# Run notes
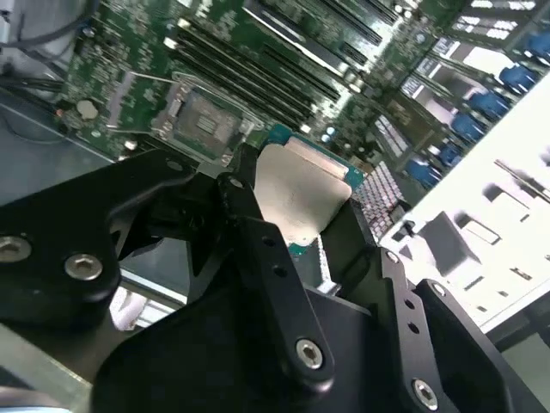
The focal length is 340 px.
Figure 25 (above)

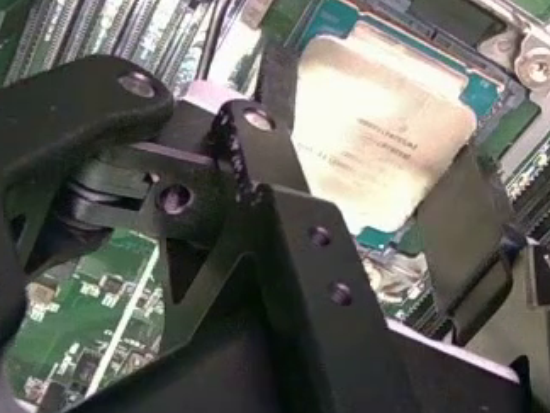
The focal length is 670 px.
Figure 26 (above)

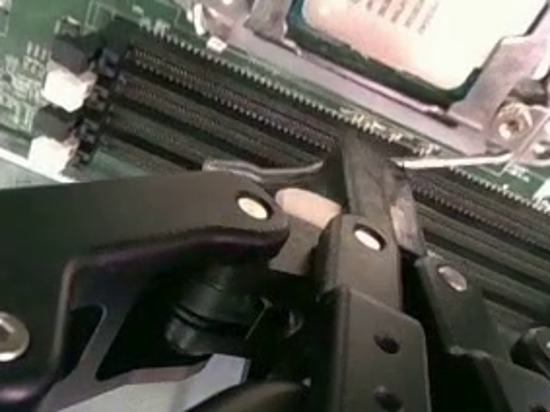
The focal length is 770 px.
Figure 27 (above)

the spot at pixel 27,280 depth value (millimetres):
79
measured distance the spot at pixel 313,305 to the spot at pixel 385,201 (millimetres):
42
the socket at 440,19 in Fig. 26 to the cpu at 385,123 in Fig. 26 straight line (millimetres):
25
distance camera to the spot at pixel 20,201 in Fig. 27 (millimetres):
89
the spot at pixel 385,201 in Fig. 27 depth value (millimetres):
139
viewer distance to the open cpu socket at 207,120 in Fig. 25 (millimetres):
356
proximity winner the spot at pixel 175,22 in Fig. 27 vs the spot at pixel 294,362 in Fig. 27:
spot at pixel 294,362 in Fig. 27
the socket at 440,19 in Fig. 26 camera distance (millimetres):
142
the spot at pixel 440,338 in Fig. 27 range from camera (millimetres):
107
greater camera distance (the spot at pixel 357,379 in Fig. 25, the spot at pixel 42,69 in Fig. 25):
spot at pixel 42,69 in Fig. 25
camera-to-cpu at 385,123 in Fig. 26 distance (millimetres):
148
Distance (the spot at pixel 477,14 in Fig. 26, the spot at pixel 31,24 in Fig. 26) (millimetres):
97
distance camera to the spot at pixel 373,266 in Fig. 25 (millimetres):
114
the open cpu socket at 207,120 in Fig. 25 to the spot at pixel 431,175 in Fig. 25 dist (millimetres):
225
